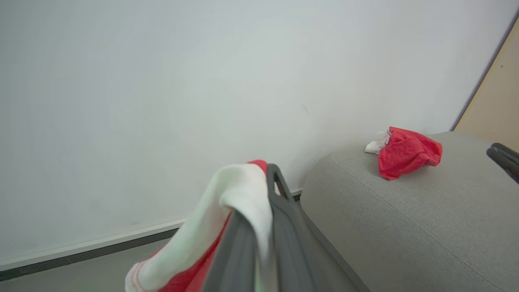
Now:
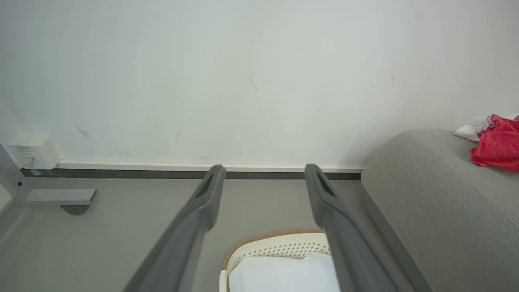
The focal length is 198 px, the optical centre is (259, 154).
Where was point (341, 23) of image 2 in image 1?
[248, 72]
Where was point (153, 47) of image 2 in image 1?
[38, 123]
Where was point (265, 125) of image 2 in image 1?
[196, 175]
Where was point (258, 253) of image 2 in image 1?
out of view
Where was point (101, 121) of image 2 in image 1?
out of view
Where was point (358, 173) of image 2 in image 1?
[298, 195]
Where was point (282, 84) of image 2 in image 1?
[204, 134]
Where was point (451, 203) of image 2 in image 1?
[375, 220]
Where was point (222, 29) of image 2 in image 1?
[122, 93]
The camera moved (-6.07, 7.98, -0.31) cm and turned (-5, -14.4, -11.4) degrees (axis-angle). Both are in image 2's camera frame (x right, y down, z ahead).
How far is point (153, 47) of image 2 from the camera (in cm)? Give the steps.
Match in image 1: (38, 123)
Lens distortion: too large to triangulate
Depth ≈ 46.3 cm
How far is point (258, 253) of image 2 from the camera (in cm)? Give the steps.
Match in image 1: out of view, so can't triangulate
Depth ≈ 46.1 cm
